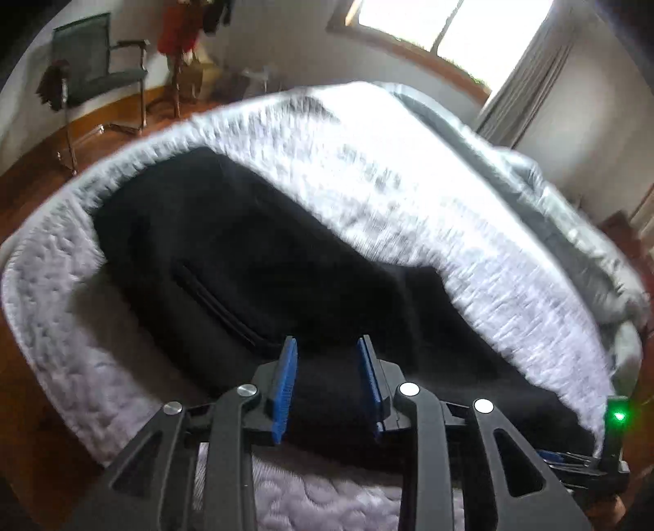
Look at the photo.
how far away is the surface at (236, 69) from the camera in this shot That's 1435 millimetres.
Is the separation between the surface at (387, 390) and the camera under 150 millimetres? yes
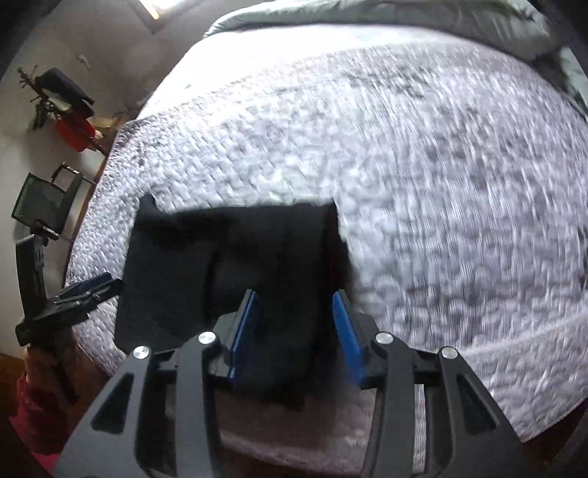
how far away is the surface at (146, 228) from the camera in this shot That's 268 millimetres.
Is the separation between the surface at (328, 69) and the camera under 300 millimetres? no
